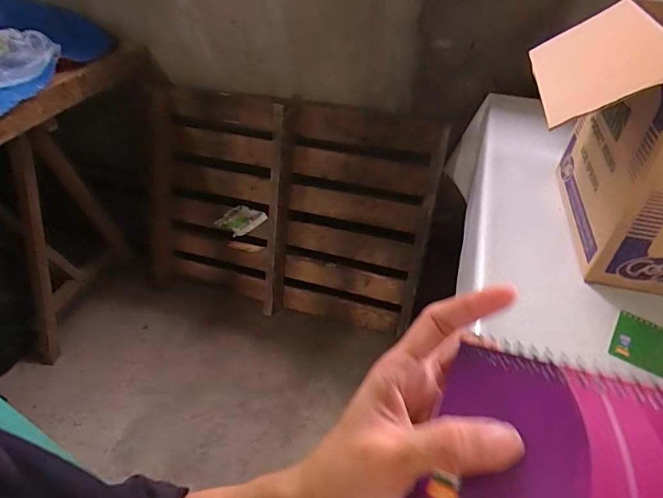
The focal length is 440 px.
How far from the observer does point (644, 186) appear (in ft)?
1.634

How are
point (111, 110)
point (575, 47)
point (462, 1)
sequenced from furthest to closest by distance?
point (111, 110), point (462, 1), point (575, 47)

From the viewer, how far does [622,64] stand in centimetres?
69.4

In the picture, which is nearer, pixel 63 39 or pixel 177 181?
pixel 63 39

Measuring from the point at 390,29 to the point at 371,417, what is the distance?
123.8cm

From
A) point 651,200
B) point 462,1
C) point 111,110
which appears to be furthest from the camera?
point 111,110

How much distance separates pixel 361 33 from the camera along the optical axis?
49.07 inches

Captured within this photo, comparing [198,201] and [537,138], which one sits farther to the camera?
[198,201]

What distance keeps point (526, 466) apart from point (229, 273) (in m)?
1.495

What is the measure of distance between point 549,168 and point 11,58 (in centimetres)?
126.2

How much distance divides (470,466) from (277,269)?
1.394 metres

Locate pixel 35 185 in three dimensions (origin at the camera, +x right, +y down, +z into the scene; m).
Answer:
(-0.865, -0.185, 1.290)

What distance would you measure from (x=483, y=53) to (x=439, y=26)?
0.123m

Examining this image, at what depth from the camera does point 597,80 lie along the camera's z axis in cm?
71.8

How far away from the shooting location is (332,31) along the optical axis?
1.261 m

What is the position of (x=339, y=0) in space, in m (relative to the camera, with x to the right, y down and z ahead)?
(0.021, -0.647, 1.149)

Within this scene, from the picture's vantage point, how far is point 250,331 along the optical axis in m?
1.527

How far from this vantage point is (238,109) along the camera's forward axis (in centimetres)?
135.9

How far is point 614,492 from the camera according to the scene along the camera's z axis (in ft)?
0.510

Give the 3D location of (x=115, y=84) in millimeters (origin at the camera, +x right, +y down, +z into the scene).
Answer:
(-624, -474, 1272)

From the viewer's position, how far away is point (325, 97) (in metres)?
1.498

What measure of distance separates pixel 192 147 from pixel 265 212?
325 mm

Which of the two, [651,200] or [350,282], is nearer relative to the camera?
[651,200]
